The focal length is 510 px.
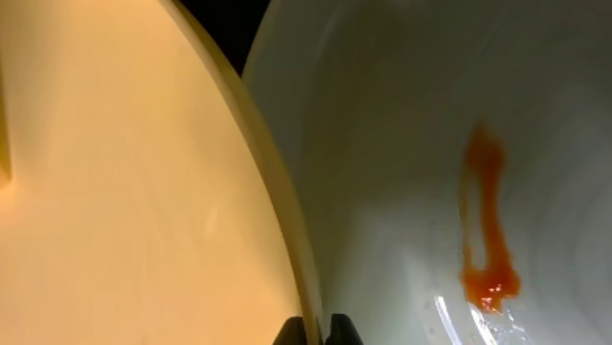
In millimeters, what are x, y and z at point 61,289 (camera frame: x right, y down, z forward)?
(-59, 28, 123)

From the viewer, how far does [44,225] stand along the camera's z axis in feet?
0.397

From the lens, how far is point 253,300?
101mm

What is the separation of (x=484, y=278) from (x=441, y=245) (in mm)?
12

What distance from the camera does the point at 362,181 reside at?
0.360 feet

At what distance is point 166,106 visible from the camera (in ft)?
0.328

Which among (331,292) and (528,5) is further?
(331,292)

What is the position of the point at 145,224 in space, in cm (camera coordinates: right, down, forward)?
(-3.4, 1.1, 10.9)

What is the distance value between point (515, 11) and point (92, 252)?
10.3 cm

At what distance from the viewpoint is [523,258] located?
0.342ft

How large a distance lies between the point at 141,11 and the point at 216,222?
0.043 metres

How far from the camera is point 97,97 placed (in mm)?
106

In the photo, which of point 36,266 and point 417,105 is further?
point 36,266

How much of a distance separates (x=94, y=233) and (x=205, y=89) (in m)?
0.046

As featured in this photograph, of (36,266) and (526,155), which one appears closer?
(526,155)

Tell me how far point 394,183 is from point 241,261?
36 mm

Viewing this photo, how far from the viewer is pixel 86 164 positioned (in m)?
0.112

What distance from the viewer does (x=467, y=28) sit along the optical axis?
0.316 feet

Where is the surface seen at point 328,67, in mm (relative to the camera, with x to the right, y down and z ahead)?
(5, -21, 103)

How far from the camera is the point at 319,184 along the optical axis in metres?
0.111
